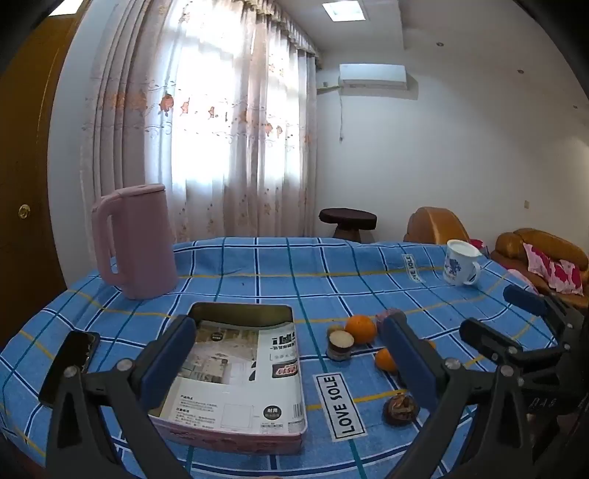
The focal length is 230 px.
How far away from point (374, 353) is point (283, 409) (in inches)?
6.09

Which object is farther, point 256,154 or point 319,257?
point 256,154

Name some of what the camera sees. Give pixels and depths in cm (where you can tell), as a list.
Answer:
- pink tin box [236,439]: 13.4 cm
- black phone [68,361]
- pink kettle [136,240]: 34.9 cm

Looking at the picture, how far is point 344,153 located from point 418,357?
275.1 cm

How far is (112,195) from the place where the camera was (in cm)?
29.1

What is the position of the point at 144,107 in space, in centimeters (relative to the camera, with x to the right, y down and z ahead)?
(-67.7, -68.2, 73.2)

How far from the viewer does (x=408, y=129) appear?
2043 millimetres

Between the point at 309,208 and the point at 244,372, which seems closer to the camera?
the point at 244,372

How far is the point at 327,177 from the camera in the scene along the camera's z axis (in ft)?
8.575

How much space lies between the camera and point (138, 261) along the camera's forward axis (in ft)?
1.176

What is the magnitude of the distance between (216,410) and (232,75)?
1685 millimetres

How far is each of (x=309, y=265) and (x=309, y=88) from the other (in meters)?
2.476

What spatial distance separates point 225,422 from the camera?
0.177 metres

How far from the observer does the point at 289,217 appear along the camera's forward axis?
7.450 feet

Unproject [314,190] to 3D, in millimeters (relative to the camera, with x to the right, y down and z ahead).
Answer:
(313, -721, 2573)

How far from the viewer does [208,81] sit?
101.2 centimetres

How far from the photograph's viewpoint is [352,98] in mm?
2187

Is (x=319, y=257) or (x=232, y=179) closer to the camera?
(x=319, y=257)
